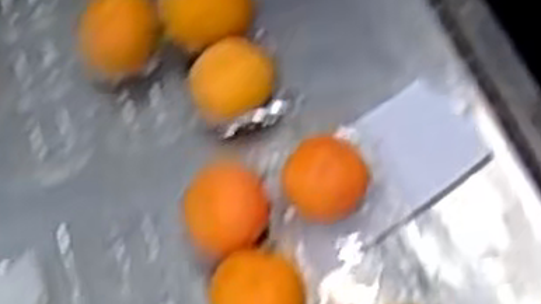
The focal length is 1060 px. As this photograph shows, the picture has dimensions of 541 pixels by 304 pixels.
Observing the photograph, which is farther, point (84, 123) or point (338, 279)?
point (84, 123)

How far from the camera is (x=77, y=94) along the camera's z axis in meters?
0.639

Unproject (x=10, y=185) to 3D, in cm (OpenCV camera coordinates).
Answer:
(-14.4, 1.9, 60.7)

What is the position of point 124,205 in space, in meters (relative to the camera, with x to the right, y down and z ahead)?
(-0.081, 0.030, 0.602)

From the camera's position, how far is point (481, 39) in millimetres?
604

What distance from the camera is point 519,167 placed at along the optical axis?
23.26 inches

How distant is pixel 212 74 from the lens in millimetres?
605

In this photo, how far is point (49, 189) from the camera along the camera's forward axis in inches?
23.82

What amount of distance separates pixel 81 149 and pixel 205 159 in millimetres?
74

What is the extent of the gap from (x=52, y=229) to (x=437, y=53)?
0.246m

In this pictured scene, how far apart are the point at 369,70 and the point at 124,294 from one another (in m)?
0.198

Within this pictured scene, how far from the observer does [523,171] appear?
0.590m

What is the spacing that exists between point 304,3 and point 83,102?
153 mm

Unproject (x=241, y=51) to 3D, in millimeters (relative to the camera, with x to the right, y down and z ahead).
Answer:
(-16, -57, 609)

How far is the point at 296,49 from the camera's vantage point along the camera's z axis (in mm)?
654

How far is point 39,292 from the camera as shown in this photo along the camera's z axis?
0.574 metres

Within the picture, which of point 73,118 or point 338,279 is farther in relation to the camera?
point 73,118

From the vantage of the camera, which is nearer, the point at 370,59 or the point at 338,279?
the point at 338,279

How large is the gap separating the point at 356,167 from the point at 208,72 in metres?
0.104

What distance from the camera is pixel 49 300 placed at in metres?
0.572

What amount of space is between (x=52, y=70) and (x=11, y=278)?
134 millimetres
